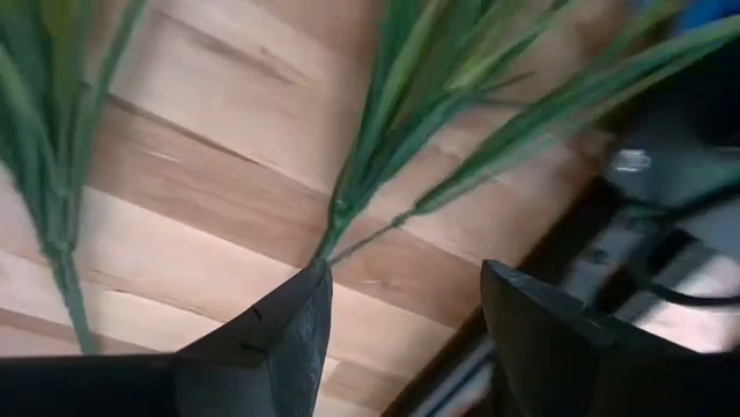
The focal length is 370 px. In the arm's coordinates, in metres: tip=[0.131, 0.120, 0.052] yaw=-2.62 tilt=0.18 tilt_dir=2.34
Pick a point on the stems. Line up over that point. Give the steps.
Stems: pixel (382, 139)
Spot straight below the gripper: (395, 178)
Offset right in the picture ≈ -0.006 m
Offset up in the picture ≈ 0.018 m
Picture right, in the arm's axes = (cos(yaw), sin(yaw)) = (cos(-2.62), sin(-2.62)) = (-0.867, -0.498)
Picture up, in the arm's axes = (-sin(yaw), cos(yaw)) = (0.498, -0.867)
Move = offset right × picture right + offset up × picture up = -0.006 × (-0.867, -0.498) + 0.018 × (0.498, -0.867) = (0.014, -0.013) m
Target = tip + move = (0.131, 0.120) + (0.014, -0.013) = (0.145, 0.107) m
Length of the move = √(0.014² + (-0.013)²) = 0.019 m
Already lined up (within 0.02 m)? 0.019 < 0.02, so yes
